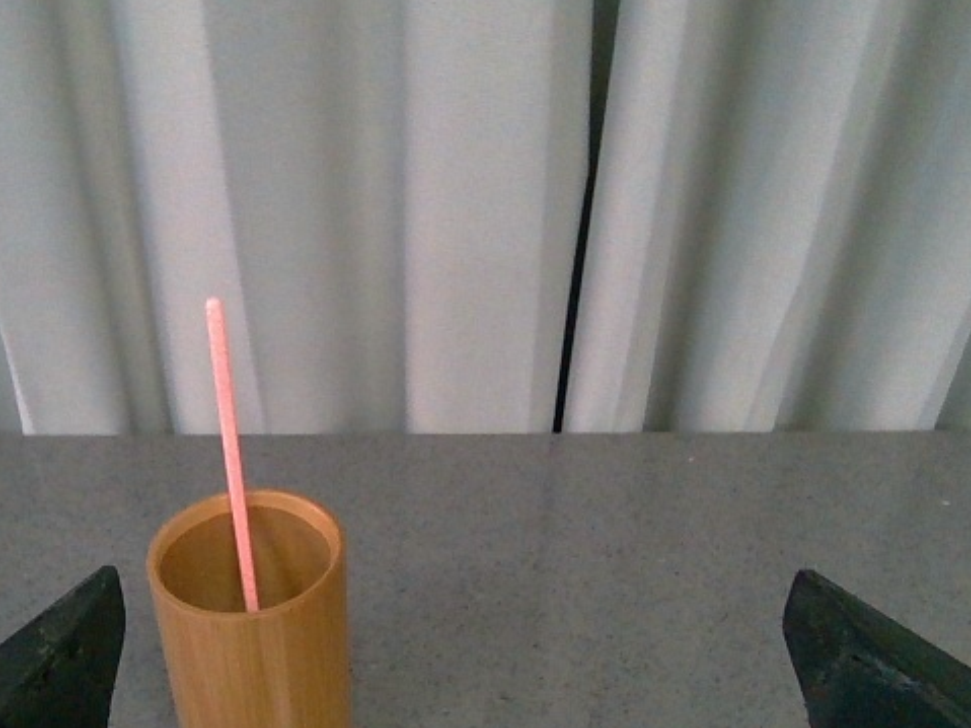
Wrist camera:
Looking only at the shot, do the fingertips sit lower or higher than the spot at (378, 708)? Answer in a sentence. In the shot, the fingertips appear higher than the spot at (378, 708).
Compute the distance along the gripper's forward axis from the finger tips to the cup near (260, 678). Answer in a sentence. Looking down the gripper's axis, the fingertips are behind the cup near (260, 678) by 14.5 centimeters.
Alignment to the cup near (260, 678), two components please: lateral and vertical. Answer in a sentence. To line the gripper up with the cup near (260, 678), it should move 5.2 centimeters left and 18.0 centimeters down.
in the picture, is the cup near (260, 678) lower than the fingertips Yes.
